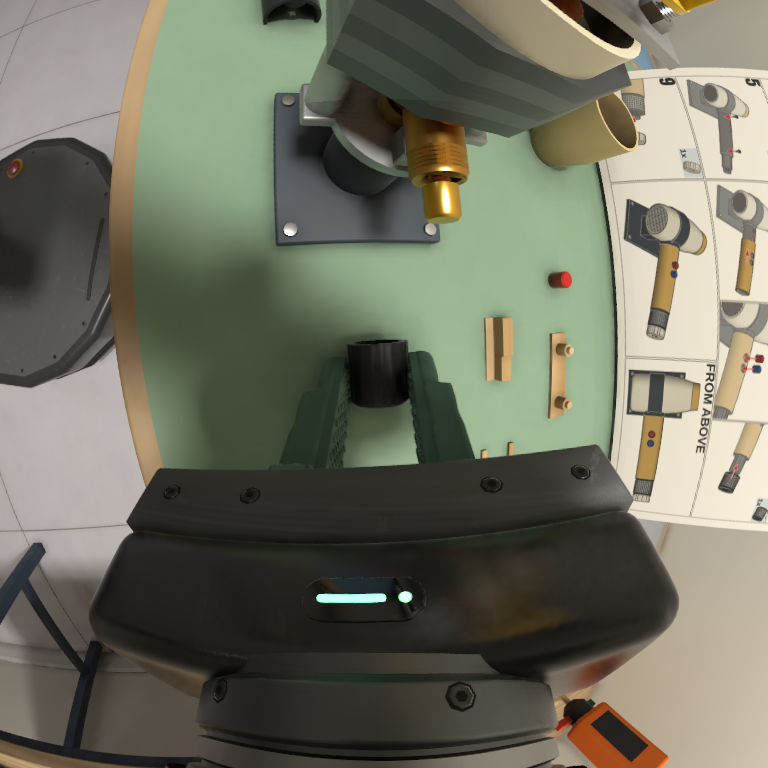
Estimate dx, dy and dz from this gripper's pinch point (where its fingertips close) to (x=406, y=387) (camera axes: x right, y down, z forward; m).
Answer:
(0.012, 0.006, -0.007)

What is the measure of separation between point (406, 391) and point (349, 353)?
30 millimetres

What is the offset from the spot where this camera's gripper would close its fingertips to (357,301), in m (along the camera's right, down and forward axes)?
(-0.012, -0.039, 0.025)

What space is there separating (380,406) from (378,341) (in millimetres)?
34

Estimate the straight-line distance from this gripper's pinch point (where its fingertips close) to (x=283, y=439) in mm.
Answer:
66

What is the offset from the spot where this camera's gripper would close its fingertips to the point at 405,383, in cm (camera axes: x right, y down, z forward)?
(1.2, 0.5, -0.7)

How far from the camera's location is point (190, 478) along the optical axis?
76 millimetres

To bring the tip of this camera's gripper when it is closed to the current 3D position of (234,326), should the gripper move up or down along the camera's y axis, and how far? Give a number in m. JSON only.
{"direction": "up", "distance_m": 0.024}

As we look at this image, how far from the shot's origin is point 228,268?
162 millimetres

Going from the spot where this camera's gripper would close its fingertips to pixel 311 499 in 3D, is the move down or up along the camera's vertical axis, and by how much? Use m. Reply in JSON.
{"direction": "down", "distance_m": 0.028}

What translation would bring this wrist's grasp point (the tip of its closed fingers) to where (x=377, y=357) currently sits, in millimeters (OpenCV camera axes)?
(0, -6, -16)

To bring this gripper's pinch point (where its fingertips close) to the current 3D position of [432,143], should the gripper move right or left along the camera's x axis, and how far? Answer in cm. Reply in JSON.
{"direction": "right", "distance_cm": 1.7}

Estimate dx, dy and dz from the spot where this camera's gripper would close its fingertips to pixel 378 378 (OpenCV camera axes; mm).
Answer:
(0, 3, -14)

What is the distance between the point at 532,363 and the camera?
0.785 ft

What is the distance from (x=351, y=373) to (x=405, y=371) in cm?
2.3

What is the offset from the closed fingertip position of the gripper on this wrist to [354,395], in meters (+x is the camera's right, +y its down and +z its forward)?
(-0.010, 0.010, -0.007)

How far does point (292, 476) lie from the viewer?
0.249 feet

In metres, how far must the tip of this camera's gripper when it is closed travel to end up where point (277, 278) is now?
0.07

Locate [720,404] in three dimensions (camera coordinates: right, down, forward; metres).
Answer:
(0.286, 0.017, 0.214)

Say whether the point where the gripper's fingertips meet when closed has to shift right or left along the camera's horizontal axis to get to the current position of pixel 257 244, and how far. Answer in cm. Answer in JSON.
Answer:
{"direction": "left", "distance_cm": 6.1}
